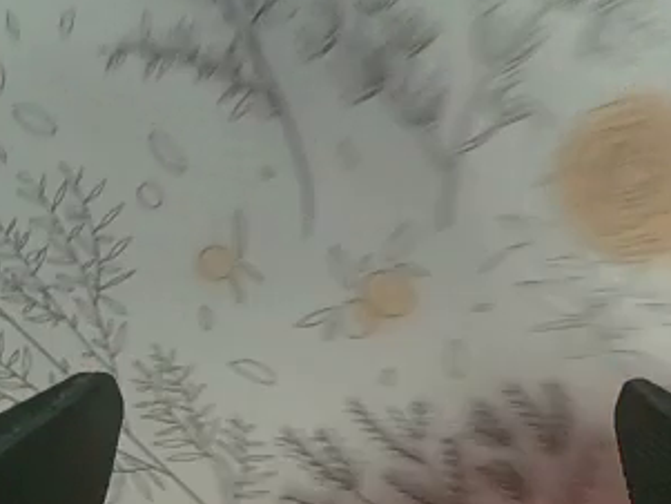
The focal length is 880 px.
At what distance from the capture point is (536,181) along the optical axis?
8.16 inches

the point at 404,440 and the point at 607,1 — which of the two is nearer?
the point at 607,1

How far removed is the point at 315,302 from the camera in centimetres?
21.7

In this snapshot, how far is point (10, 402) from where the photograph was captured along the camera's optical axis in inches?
8.94

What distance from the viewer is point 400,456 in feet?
0.738

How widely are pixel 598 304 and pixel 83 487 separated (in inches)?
5.22

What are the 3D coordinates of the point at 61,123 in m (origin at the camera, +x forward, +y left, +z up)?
(0.210, 0.065, 0.030)

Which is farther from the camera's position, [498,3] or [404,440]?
[404,440]

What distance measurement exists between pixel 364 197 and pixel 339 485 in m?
0.076

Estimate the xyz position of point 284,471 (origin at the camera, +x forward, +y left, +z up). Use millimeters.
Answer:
(228, 13, -58)

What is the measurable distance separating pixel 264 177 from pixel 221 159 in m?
0.011

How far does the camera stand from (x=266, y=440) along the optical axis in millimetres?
226

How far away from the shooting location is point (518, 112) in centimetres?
20.4

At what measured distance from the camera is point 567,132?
0.204 meters

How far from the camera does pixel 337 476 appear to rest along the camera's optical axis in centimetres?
22.7

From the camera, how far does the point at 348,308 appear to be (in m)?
0.217

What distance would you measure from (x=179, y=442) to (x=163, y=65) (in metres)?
0.095

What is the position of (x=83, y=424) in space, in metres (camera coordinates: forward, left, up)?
(0.135, 0.039, -0.027)

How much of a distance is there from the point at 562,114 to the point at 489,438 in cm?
8.3

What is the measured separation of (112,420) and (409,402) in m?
0.090
